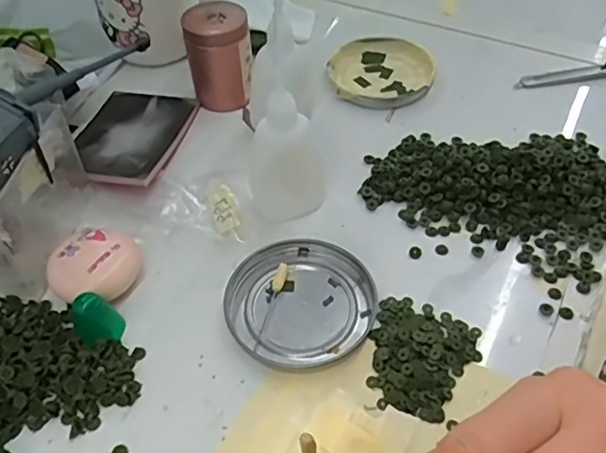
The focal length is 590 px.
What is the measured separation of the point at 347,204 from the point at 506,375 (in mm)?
136

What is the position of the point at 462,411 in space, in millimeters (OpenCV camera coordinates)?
(76, 88, 280)

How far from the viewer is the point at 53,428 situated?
281 millimetres

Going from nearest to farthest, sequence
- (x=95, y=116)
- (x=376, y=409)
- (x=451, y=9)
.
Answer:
(x=376, y=409), (x=95, y=116), (x=451, y=9)

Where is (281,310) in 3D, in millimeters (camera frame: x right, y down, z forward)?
(-12, 46, 321)

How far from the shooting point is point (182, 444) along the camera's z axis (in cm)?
27.4

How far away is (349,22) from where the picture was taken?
50.9cm

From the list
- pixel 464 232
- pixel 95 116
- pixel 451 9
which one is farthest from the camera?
pixel 451 9

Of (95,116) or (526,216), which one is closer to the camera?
(526,216)

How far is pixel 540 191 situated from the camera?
357mm

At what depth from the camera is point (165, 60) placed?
0.451 meters

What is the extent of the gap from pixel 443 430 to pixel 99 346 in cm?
17.5

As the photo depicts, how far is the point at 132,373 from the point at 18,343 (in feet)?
0.197

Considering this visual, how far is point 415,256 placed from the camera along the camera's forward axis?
341 millimetres

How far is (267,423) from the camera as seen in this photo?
11.00 inches

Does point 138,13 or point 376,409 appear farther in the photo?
point 138,13

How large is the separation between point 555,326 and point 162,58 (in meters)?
0.331

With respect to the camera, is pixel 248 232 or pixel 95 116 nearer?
pixel 248 232

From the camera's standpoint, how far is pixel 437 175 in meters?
0.366

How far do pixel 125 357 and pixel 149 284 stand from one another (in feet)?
0.148

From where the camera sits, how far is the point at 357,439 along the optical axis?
9.42 inches

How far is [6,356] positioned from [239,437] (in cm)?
12.2

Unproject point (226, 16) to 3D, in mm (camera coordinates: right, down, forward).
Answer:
(-52, -141, 398)
